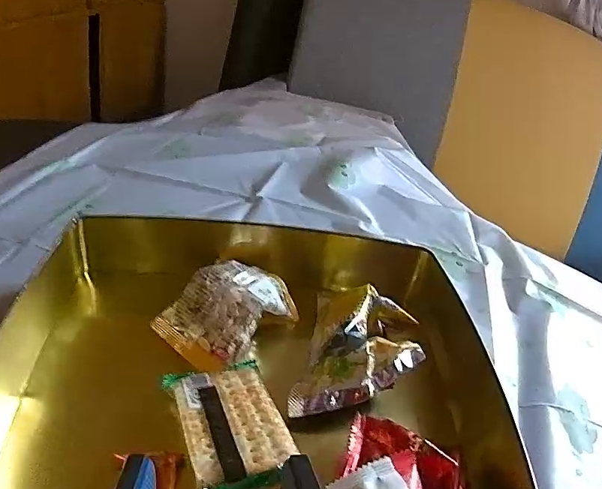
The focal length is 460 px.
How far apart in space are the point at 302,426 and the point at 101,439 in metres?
0.115

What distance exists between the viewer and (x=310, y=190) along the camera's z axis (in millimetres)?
509

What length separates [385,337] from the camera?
290 millimetres

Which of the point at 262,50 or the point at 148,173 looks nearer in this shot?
the point at 148,173

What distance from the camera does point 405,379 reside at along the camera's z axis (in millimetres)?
298

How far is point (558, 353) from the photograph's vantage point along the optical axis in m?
0.360

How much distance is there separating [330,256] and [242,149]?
10.97 inches

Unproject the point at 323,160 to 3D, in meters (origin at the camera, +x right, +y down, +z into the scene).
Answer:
(0.030, -0.103, 0.561)

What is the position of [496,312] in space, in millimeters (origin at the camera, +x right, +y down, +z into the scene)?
(178, 52, 389)

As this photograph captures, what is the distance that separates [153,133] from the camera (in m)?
0.627

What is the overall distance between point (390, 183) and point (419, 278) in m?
0.246

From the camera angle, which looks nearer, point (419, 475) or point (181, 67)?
point (419, 475)

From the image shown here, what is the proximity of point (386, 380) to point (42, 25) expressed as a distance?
1041mm

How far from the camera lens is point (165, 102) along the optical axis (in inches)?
58.76

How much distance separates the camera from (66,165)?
50.8 centimetres

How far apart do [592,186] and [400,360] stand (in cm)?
94.8

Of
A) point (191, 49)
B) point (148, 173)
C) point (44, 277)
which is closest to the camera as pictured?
point (44, 277)

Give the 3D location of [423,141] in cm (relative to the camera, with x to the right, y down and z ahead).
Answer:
(28.3, -24.2, 102.0)

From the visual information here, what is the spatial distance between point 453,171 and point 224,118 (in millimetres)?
550

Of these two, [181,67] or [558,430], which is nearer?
[558,430]

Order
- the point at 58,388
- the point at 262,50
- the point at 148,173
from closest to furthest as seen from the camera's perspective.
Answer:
1. the point at 58,388
2. the point at 148,173
3. the point at 262,50

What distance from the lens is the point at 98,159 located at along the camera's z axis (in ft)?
1.727

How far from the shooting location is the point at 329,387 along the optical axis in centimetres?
24.5
